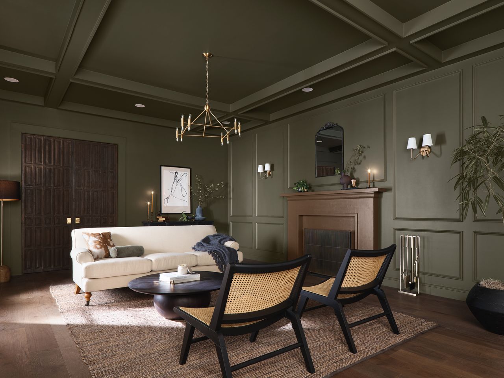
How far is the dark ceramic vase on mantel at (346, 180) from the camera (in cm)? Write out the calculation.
Edges: (343, 172), (343, 189)
Physical size ~ 25.0 cm
Size in pixels = 189 - 172 = 17 px
Focal length ~ 330 px
Depth = focal length * physical size / size in pixels = 330 * 25.0 / 17 = 485.3 cm
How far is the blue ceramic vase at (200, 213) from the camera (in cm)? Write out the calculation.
Edges: (199, 205), (199, 220)
Physical size ~ 30.9 cm
Size in pixels = 220 - 205 = 15 px
Depth = focal length * physical size / size in pixels = 330 * 30.9 / 15 = 679.8 cm
